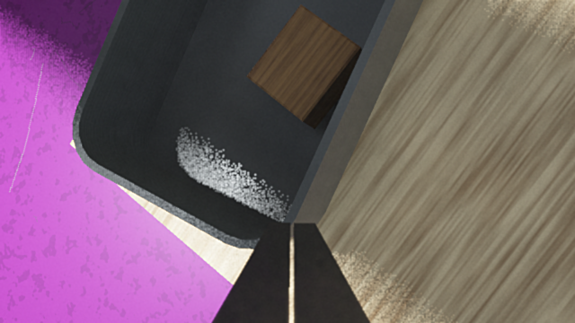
[request] How far from the tips of my gripper is the bin at (217, 124) (meters)? Leave out the unit.
[reply] 0.140
[request] How much do the fingers need to go left or right to get in line with the block at (306, 66) (meters)?
[reply] 0.006 right
[request] Going 0.3 m along the direction the fingers point: short of the surface at (43, 187) still?
[reply] no
